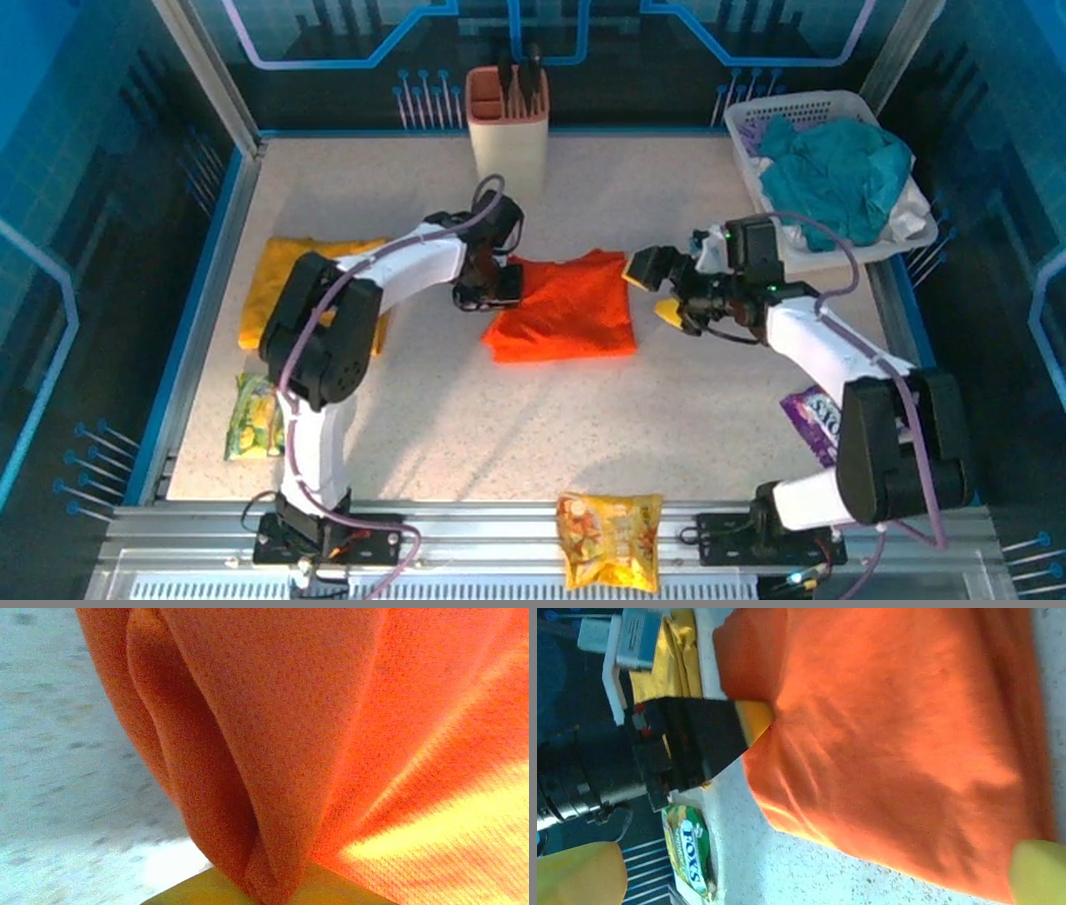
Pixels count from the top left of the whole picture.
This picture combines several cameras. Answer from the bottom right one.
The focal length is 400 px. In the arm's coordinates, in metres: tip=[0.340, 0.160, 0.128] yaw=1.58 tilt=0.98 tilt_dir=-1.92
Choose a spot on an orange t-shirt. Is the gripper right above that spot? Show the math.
Orange t-shirt: pixel (910, 700)
Spot straight below the gripper: (1051, 770)
Error right in the image ~ -0.061 m
Error up in the image ~ 0.025 m
Image right, in the arm's axes = (cos(yaw), sin(yaw)) = (cos(1.58), sin(1.58)) = (-0.009, 1.000)
Image up, in the arm's axes = (-sin(yaw), cos(yaw)) = (-1.000, -0.009)
Move = error right * image right + error up * image up = -0.061 * (-0.009, 1.000) + 0.025 * (-1.000, -0.009) = (-0.024, -0.061) m
Goal = tip + move = (0.340, 0.160) + (-0.024, -0.061) = (0.316, 0.099) m
Distance to move = sqrt((-0.024)**2 + (-0.061)**2) = 0.066 m
Lined up (within 0.02 m)? 0.066 >= 0.02, so no
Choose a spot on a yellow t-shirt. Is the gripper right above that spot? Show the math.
Yellow t-shirt: pixel (681, 660)
Spot straight below the gripper: (1051, 770)
Error right in the image ~ -0.416 m
Error up in the image ~ 0.039 m
Image right, in the arm's axes = (cos(yaw), sin(yaw)) = (cos(1.58), sin(1.58)) = (-0.009, 1.000)
Image up, in the arm's axes = (-sin(yaw), cos(yaw)) = (-1.000, -0.009)
Move = error right * image right + error up * image up = -0.416 * (-0.009, 1.000) + 0.039 * (-1.000, -0.009) = (-0.035, -0.416) m
Goal = tip + move = (0.340, 0.160) + (-0.035, -0.416) = (0.305, -0.256) m
Distance to move = sqrt((-0.035)**2 + (-0.416)**2) = 0.417 m
Lined up (within 0.02 m)? 0.417 >= 0.02, so no
